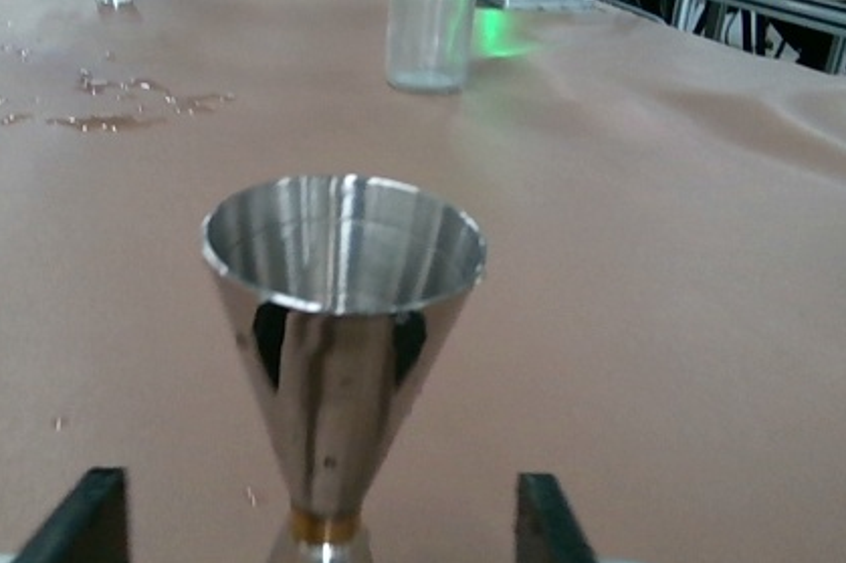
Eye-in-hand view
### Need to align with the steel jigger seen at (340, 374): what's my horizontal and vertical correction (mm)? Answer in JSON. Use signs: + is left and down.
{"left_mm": -6, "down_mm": -41}

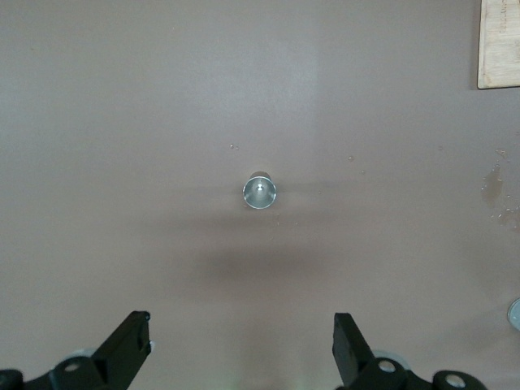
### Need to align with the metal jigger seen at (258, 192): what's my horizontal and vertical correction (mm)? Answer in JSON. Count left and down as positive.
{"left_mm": -2, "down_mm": -38}

